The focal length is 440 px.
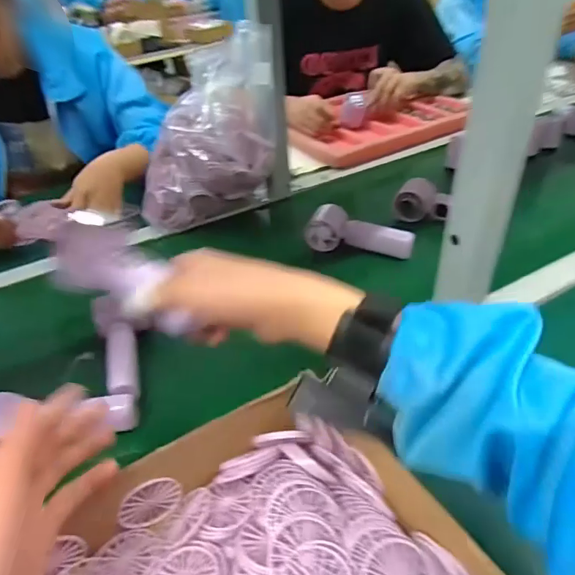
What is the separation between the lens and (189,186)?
2.297 ft

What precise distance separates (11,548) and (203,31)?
9.210 feet

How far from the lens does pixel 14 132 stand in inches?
35.83

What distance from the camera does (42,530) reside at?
265 millimetres

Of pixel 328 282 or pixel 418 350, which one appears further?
pixel 328 282

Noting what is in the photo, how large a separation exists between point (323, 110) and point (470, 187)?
2.020 feet

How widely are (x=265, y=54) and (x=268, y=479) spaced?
1.813ft

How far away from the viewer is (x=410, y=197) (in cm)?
70.9

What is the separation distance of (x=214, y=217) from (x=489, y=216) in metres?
0.482

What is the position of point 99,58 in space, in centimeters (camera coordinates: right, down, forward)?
(-38.0, -46.2, 88.7)

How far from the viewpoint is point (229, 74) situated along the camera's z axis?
2.318ft

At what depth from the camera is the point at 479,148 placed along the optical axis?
1.263ft

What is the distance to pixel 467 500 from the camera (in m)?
0.274

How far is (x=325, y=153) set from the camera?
0.906m

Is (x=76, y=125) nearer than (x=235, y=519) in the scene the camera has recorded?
No

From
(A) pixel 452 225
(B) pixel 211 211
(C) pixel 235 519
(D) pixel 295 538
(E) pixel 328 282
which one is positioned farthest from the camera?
(B) pixel 211 211

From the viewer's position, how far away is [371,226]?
0.647 m

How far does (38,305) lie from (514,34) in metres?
0.885

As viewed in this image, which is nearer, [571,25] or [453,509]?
[453,509]

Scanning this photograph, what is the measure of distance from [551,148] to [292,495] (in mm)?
888

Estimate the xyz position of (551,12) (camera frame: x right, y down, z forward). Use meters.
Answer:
(0.195, -0.202, 0.323)

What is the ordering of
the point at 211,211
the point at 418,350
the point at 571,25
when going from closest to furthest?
1. the point at 418,350
2. the point at 211,211
3. the point at 571,25

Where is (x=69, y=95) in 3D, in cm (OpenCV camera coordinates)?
(-44.5, -39.2, 89.6)
